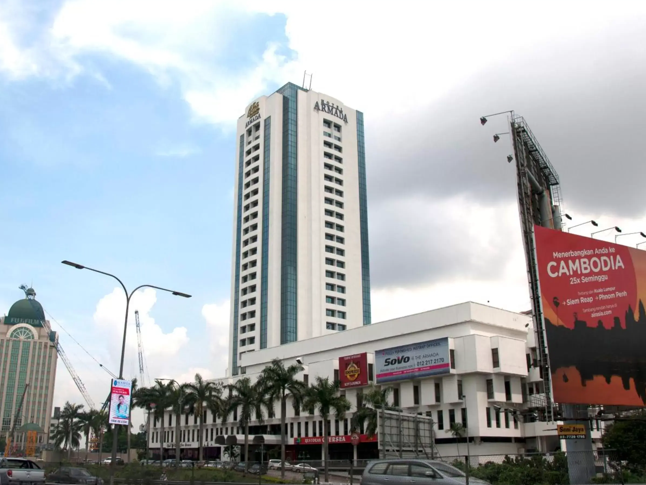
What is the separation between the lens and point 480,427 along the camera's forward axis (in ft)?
215

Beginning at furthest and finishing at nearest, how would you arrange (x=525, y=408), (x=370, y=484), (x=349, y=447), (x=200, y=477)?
(x=349, y=447), (x=525, y=408), (x=200, y=477), (x=370, y=484)

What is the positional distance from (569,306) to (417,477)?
20.4m

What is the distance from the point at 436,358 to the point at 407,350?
4.17m

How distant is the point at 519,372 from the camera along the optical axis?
68.2 m

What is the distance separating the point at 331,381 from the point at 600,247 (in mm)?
46283

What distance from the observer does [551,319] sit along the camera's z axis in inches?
1448

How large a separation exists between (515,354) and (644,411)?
17.6m

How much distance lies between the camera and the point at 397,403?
7446 centimetres

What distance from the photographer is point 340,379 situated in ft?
260

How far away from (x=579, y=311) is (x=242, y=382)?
1933 inches

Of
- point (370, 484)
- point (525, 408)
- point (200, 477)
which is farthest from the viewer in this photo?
point (525, 408)

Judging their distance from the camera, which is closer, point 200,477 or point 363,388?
point 200,477

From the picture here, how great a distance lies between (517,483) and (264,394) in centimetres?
4203

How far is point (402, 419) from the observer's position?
31.6 meters

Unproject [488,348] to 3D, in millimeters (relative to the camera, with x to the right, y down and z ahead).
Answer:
(17526, 11259, 68754)

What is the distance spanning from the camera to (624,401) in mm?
37026

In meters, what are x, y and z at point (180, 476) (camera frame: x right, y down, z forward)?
(-7.58, 12.48, 33.80)

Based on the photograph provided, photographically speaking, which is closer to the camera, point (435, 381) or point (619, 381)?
point (619, 381)

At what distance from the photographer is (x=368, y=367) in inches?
3023

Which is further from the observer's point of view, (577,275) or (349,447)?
(349,447)

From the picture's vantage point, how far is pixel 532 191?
4727cm

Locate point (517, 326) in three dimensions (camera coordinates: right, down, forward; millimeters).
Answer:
(23156, 10019, 77569)
